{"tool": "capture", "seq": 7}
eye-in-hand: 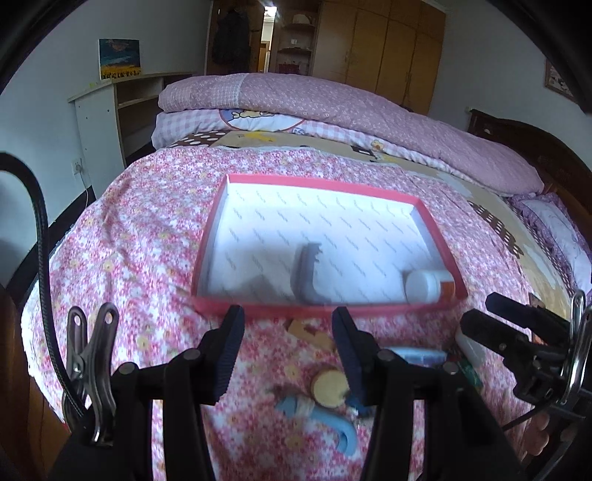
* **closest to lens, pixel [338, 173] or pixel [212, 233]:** Pixel [212, 233].
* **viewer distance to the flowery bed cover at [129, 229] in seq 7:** 238 mm.
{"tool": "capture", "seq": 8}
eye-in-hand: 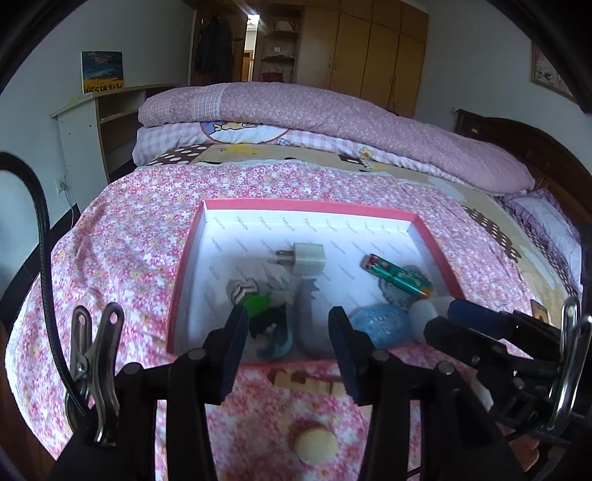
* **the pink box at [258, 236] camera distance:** 247 mm.
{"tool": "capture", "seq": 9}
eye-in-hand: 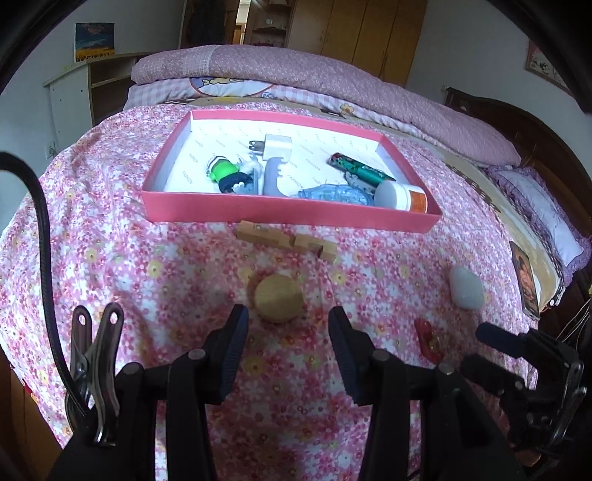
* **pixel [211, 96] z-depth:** 567 mm.
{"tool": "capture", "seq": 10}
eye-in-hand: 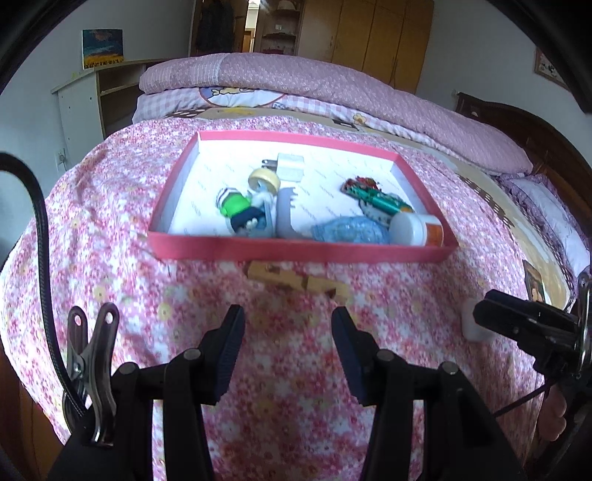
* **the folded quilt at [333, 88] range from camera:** 571 mm.
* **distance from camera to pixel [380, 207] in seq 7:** 307 mm.
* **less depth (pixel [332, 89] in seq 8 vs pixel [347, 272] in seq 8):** Pixel [347, 272] in seq 8.
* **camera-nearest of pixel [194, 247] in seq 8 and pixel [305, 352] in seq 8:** Pixel [305, 352] in seq 8.
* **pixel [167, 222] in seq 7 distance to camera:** 249 mm.
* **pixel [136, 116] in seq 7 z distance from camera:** 980 mm.
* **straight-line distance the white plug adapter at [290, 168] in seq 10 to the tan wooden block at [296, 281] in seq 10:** 121 mm.
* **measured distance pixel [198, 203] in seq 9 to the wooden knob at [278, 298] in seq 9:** 87 mm.
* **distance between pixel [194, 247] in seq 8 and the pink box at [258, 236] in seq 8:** 71 mm.
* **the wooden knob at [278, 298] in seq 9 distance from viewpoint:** 140 mm.
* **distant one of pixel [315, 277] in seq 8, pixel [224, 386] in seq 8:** Pixel [315, 277] in seq 8.
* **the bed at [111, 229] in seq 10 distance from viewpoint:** 172 mm.
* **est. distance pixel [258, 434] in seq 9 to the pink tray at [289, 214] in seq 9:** 153 mm.
